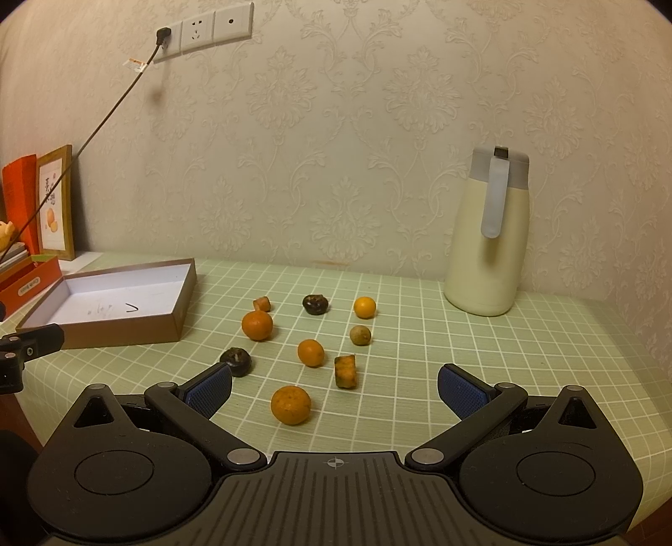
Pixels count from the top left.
[request] camera distance: the spot at x=123, y=200 less than the brown chunk @ x=345, y=371?
(A) No
(B) Yes
[reply] A
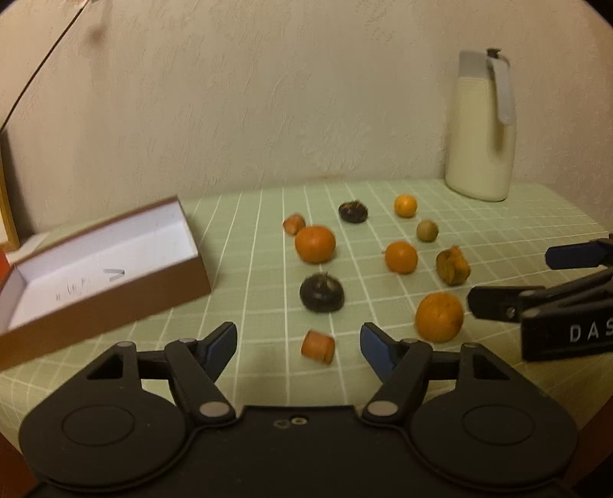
[request] camera distance: the green checked tablecloth @ x=249, y=276 less than the cream jug @ x=482, y=130?
(A) Yes
(B) No
[reply] A
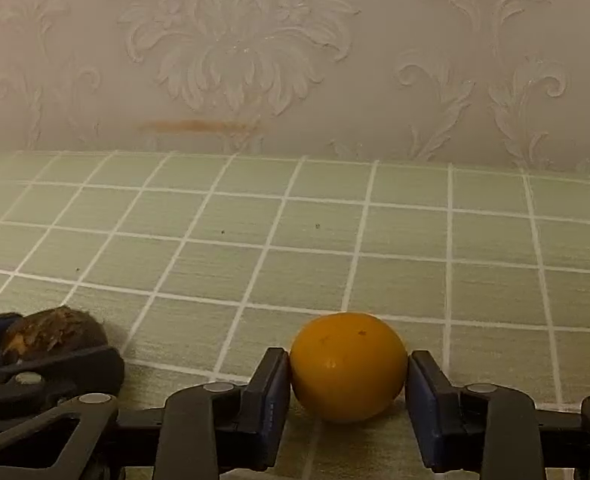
[request] camera distance: the spot at x=28, y=168 less than the small orange fruit @ x=348, y=367?
(A) No
(B) Yes
[reply] A
